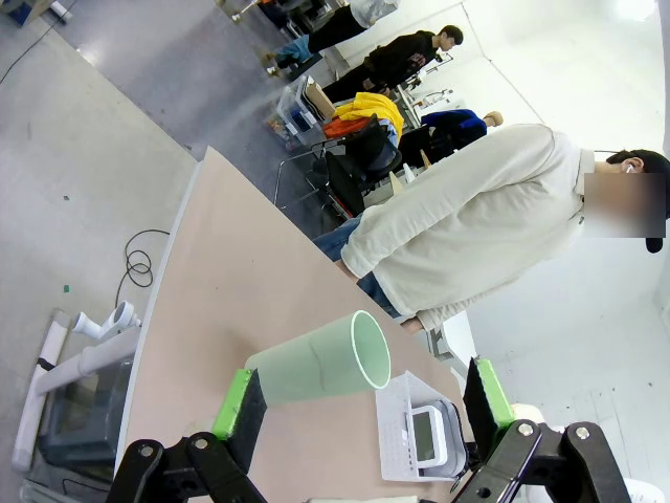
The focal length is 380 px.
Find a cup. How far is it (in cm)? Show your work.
Pixel: (319, 362)
Opposite edges: (307, 332), (333, 395)
Apparent size = sqrt((333 - 307)**2 + (395 - 332)**2) = 68 px
Real size ~ 7.5 cm
Depth = focal length * real size / apparent size = 380 * 7.5 / 68 = 41.9 cm
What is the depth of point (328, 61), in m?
5.003
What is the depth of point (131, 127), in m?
1.476
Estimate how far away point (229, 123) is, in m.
2.242
